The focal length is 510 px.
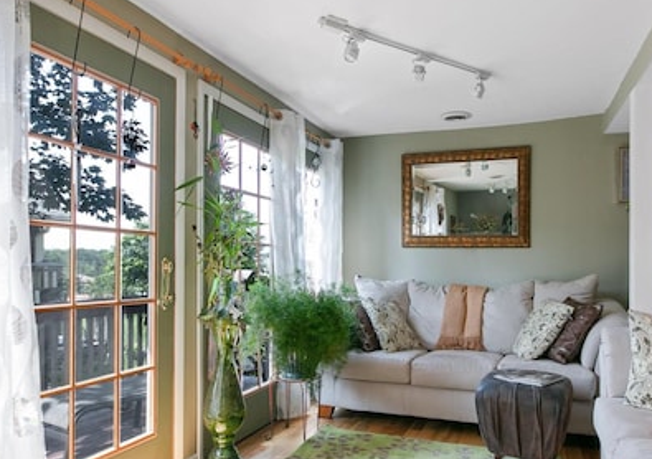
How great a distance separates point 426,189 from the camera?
4.60 m

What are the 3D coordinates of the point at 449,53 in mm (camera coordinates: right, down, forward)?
(719, -1001, 2950)

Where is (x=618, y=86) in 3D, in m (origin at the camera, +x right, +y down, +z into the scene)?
(1.98, -0.96, 3.37)

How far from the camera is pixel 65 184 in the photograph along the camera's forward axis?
2.25 m

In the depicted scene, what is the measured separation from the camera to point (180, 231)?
2.80 metres

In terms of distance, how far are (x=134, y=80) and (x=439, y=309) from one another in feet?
8.86

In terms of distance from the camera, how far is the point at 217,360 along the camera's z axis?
2.93m

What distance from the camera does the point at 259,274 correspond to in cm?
348

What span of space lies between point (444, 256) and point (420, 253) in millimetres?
228

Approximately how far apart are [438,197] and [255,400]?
237 centimetres

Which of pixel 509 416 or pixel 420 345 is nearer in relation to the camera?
pixel 509 416

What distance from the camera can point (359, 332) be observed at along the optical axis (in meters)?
3.77

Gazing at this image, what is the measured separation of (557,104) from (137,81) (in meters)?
2.93

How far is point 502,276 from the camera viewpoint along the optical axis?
14.1ft

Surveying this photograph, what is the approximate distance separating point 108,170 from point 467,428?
2.79 meters

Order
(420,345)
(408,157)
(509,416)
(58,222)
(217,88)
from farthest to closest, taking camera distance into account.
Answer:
(408,157) > (420,345) > (217,88) > (509,416) > (58,222)

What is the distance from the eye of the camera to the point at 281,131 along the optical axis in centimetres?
375

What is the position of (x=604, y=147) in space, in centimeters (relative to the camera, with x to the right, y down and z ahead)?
(226, -66, 401)

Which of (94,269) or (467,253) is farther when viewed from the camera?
(467,253)

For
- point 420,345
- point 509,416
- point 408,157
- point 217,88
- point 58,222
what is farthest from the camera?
point 408,157

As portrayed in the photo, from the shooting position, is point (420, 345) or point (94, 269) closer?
point (94, 269)

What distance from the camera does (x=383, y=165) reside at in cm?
476

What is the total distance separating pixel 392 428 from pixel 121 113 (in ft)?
8.51
